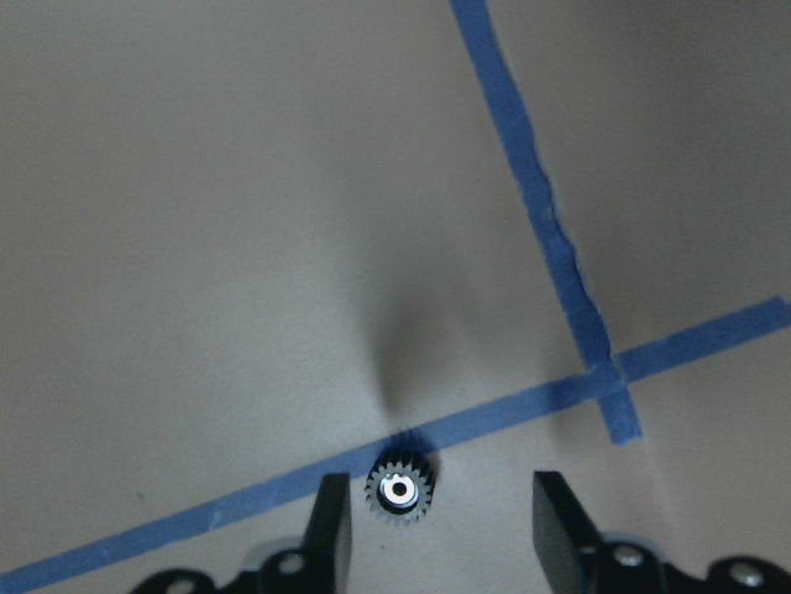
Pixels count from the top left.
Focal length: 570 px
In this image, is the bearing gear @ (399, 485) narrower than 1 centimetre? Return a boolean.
False

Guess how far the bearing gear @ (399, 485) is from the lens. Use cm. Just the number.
18.5

